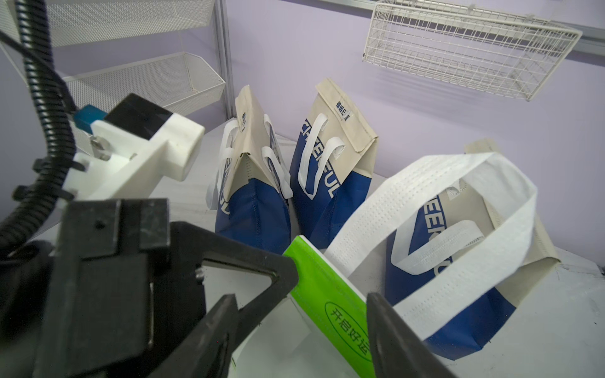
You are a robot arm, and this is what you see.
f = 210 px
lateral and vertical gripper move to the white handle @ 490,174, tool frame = Right: 9.7 cm / up: 4.4 cm
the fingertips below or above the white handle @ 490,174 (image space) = Below
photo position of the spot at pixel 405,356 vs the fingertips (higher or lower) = Lower
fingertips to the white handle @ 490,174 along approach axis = 3.7 cm
